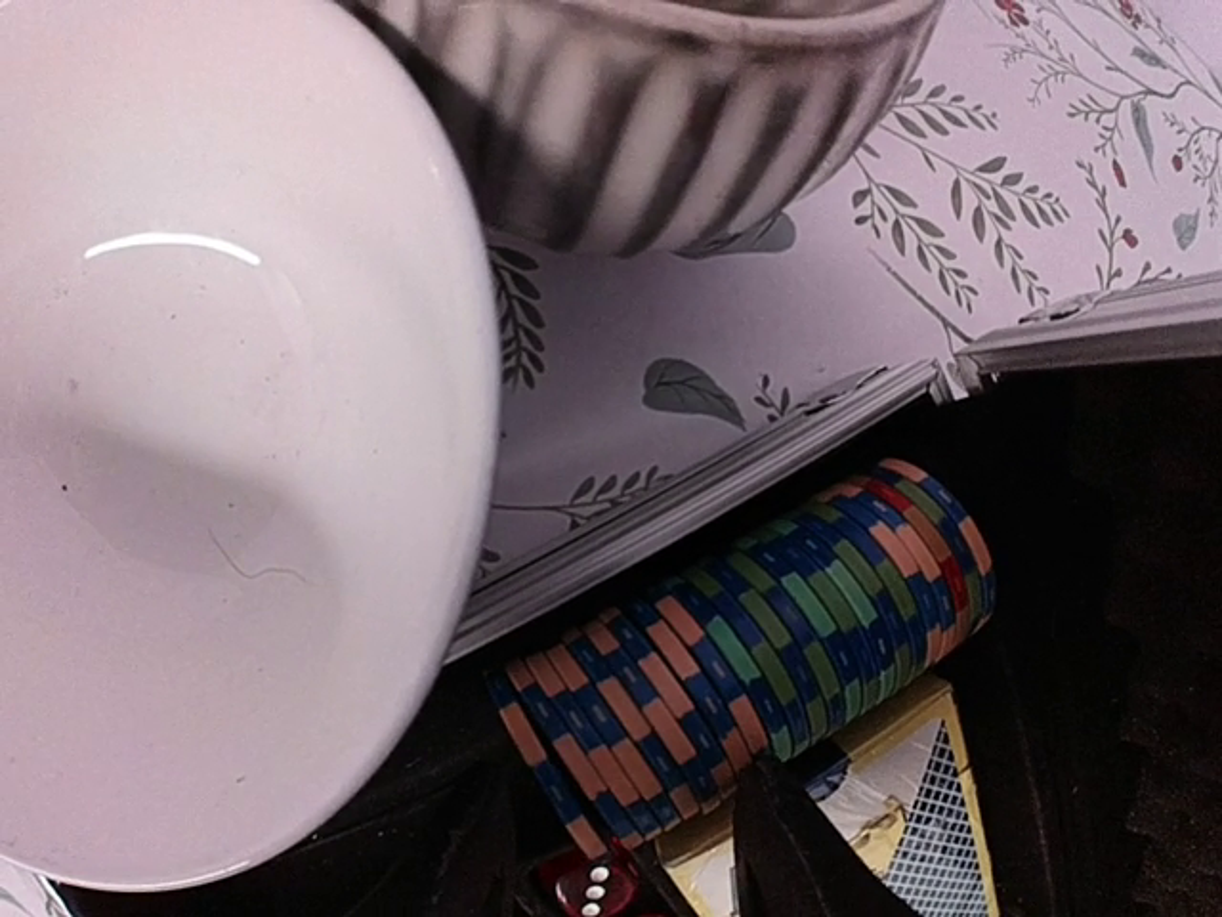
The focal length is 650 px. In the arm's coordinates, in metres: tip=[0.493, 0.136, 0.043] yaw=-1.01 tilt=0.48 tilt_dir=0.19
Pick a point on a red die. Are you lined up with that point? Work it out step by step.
Red die: pixel (592, 883)
Going straight down, the gripper lands at: (622, 789)
Offset right in the picture ~ -0.004 m
Offset up in the picture ~ -0.031 m
Picture right, in the arm's axes = (cos(yaw), sin(yaw)) = (cos(-1.01), sin(-1.01)) = (0.532, -0.847)
Picture up, in the arm's axes = (-sin(yaw), cos(yaw)) = (0.847, 0.532)
Move = offset right * picture right + offset up * picture up = -0.004 * (0.532, -0.847) + (-0.031) * (0.847, 0.532) = (-0.028, -0.013) m
Target = tip + move = (0.493, 0.136) + (-0.028, -0.013) = (0.465, 0.123) m
Length of the move = sqrt((-0.028)**2 + (-0.013)**2) = 0.031 m
Lined up (within 0.02 m)? 0.031 >= 0.02, so no
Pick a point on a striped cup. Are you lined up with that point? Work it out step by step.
Striped cup: pixel (652, 117)
Going straight down, the gripper lands at: (622, 789)
Offset right in the picture ~ -0.001 m
Offset up in the picture ~ 0.088 m
Picture right, in the arm's axes = (cos(yaw), sin(yaw)) = (cos(-1.01), sin(-1.01)) = (0.532, -0.847)
Picture up, in the arm's axes = (-sin(yaw), cos(yaw)) = (0.847, 0.532)
Move = offset right * picture right + offset up * picture up = -0.001 * (0.532, -0.847) + 0.088 * (0.847, 0.532) = (0.074, 0.048) m
Target = tip + move = (0.493, 0.136) + (0.074, 0.048) = (0.567, 0.184) m
Length of the move = sqrt(0.074**2 + 0.048**2) = 0.088 m
Lined up (within 0.02 m)? 0.088 >= 0.02, so no
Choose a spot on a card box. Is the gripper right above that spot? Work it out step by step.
Card box: pixel (915, 805)
Going straight down, the gripper lands at: (622, 789)
Offset right in the picture ~ 0.062 m
Offset up in the picture ~ -0.021 m
Picture right, in the arm's axes = (cos(yaw), sin(yaw)) = (cos(-1.01), sin(-1.01)) = (0.532, -0.847)
Picture up, in the arm's axes = (-sin(yaw), cos(yaw)) = (0.847, 0.532)
Move = offset right * picture right + offset up * picture up = 0.062 * (0.532, -0.847) + (-0.021) * (0.847, 0.532) = (0.015, -0.064) m
Target = tip + move = (0.493, 0.136) + (0.015, -0.064) = (0.508, 0.072) m
Length of the move = sqrt(0.015**2 + (-0.064)**2) = 0.066 m
Lined up (within 0.02 m)? 0.066 >= 0.02, so no
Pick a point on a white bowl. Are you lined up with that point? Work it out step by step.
White bowl: pixel (193, 421)
Going straight down, the gripper lands at: (622, 789)
Offset right in the picture ~ -0.073 m
Offset up in the picture ~ 0.060 m
Picture right, in the arm's axes = (cos(yaw), sin(yaw)) = (cos(-1.01), sin(-1.01)) = (0.532, -0.847)
Picture up, in the arm's axes = (-sin(yaw), cos(yaw)) = (0.847, 0.532)
Move = offset right * picture right + offset up * picture up = -0.073 * (0.532, -0.847) + 0.060 * (0.847, 0.532) = (0.012, 0.094) m
Target = tip + move = (0.493, 0.136) + (0.012, 0.094) = (0.505, 0.230) m
Length of the move = sqrt(0.012**2 + 0.094**2) = 0.095 m
Lined up (within 0.02 m)? 0.095 >= 0.02, so no
